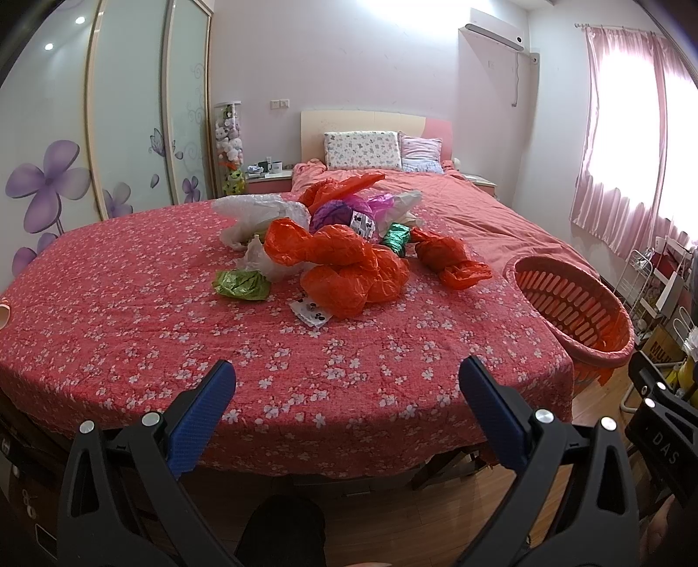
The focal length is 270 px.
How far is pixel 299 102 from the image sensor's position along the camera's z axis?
6.757ft

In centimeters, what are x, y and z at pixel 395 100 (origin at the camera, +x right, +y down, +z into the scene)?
(46.0, -180.9, 215.8)

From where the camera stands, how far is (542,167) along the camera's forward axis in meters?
2.288

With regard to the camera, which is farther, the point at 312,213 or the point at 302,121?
the point at 302,121

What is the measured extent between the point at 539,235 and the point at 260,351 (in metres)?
1.517

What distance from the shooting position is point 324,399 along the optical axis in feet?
0.616

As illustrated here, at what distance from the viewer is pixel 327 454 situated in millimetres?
188

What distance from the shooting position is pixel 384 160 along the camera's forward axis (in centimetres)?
220.1

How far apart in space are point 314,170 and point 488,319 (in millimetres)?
2048

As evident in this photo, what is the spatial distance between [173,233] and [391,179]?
180.3 cm

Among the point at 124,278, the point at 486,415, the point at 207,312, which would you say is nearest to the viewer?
the point at 486,415

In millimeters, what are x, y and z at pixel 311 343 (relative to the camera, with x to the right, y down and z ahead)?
(-33, 52, 235)

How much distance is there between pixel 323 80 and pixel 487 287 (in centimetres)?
254.7

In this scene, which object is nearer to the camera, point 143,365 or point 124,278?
point 143,365

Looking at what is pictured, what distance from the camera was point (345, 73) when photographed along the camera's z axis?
76.94 inches

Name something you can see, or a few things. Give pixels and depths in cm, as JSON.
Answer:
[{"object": "table", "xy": [131, 330], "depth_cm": 22.4}]

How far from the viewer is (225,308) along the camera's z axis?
0.267 m

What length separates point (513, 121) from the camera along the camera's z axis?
233.8 centimetres
